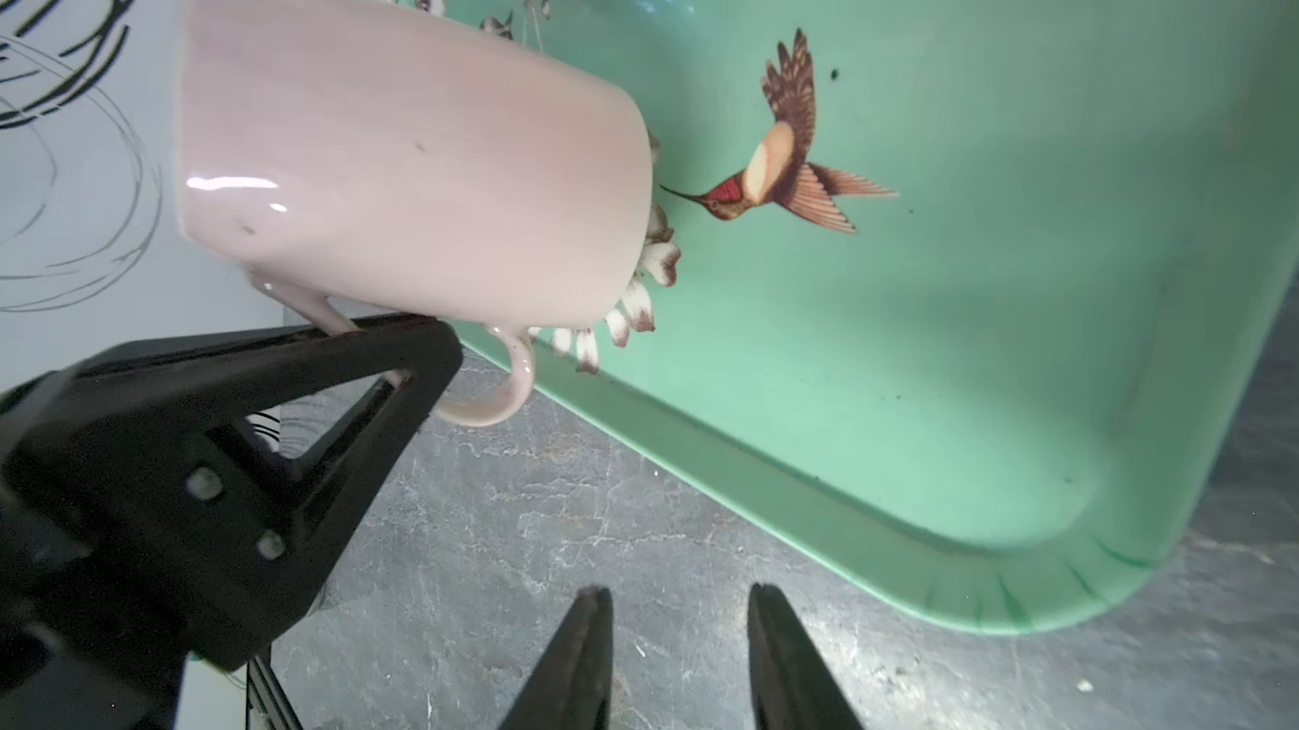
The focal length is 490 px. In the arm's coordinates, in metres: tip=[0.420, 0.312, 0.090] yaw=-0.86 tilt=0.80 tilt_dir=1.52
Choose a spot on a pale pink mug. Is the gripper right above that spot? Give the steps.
Pale pink mug: pixel (405, 171)
Spot straight below the gripper: (801, 530)
Gap right in the image ≈ -0.060 m
Gap up in the image ≈ 0.086 m
Image right, in the arm's axes = (cos(yaw), sin(yaw)) = (cos(-0.86), sin(-0.86)) = (0.652, -0.758)
Image up, in the arm's axes = (-sin(yaw), cos(yaw)) = (0.758, 0.652)
Move = gap right × image right + gap up × image up = -0.060 × (0.652, -0.758) + 0.086 × (0.758, 0.652) = (0.026, 0.102) m
Target = tip + move = (0.420, 0.312) + (0.026, 0.102) = (0.446, 0.414) m
Length of the move = √(0.026² + 0.102²) = 0.105 m
Lined up (within 0.02 m)? 0.105 ≥ 0.02, so no
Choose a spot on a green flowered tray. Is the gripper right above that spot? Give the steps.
Green flowered tray: pixel (978, 354)
Spot straight below the gripper: (801, 530)
Gap right in the image ≈ 0.044 m
Gap up in the image ≈ 0.048 m
Image right, in the arm's axes = (cos(yaw), sin(yaw)) = (cos(-0.86), sin(-0.86)) = (0.652, -0.758)
Image up, in the arm's axes = (-sin(yaw), cos(yaw)) = (0.758, 0.652)
Move = gap right × image right + gap up × image up = 0.044 × (0.652, -0.758) + 0.048 × (0.758, 0.652) = (0.065, -0.002) m
Target = tip + move = (0.420, 0.312) + (0.065, -0.002) = (0.485, 0.310) m
Length of the move = √(0.065² + (-0.002)²) = 0.065 m
Lined up (within 0.02 m)? 0.065 ≥ 0.02, so no
